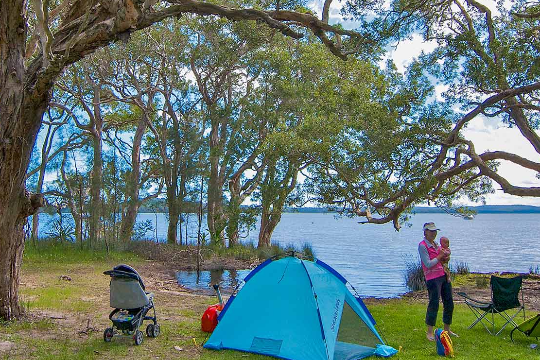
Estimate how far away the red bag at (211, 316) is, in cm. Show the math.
Opposite edges: (215, 304), (206, 332)
Physical span: about 40.5 cm
Span in the image = sqrt((215 - 206)^2 + (332 - 304)^2) = 29 px
Focal length: about 570 px
Depth = focal length * physical span / span in the image = 570 * 40.5 / 29 = 796.0 cm
